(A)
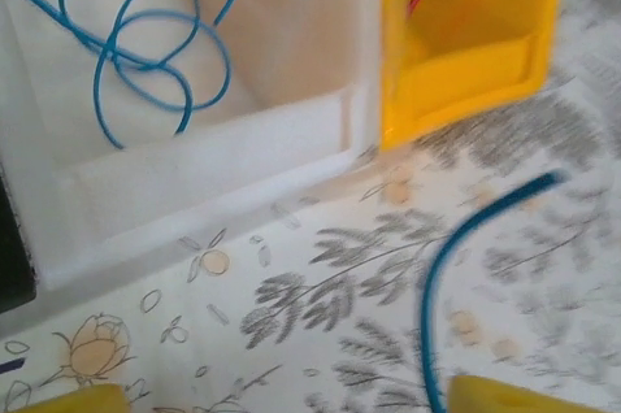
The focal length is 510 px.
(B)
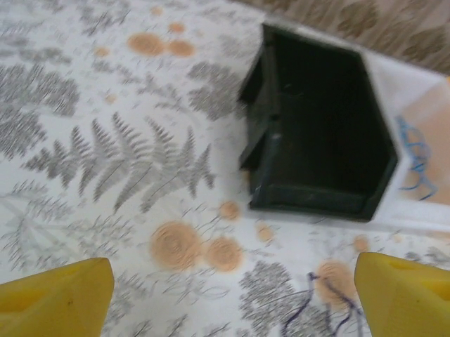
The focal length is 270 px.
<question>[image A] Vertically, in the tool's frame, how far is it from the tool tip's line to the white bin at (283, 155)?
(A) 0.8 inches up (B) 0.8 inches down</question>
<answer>A</answer>
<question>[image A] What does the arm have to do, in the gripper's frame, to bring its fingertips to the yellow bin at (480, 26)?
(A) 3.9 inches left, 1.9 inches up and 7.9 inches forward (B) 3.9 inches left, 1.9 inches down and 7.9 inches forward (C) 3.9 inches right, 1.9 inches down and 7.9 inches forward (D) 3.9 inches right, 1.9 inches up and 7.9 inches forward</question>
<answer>D</answer>
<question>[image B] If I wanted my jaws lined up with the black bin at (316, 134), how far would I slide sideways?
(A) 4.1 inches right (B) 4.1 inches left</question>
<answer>A</answer>
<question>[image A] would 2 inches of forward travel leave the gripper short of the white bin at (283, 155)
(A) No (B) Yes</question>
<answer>B</answer>
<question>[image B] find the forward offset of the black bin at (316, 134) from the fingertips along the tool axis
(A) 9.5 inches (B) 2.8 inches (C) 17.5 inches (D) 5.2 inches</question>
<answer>A</answer>
